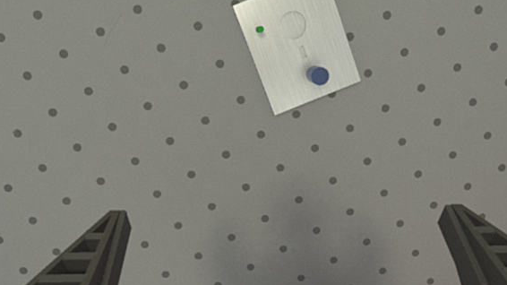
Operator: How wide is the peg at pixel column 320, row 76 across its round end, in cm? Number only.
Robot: 1.9
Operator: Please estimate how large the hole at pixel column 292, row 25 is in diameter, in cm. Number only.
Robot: 2.8
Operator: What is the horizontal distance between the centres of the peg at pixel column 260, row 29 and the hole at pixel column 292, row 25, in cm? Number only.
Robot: 3.5
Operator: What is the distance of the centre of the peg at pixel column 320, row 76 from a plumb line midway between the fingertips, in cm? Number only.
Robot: 8.8
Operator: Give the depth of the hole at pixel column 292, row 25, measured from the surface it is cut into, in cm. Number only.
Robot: 0.5
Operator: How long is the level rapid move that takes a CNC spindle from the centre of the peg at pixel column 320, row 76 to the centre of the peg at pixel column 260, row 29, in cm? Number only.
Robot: 7.6
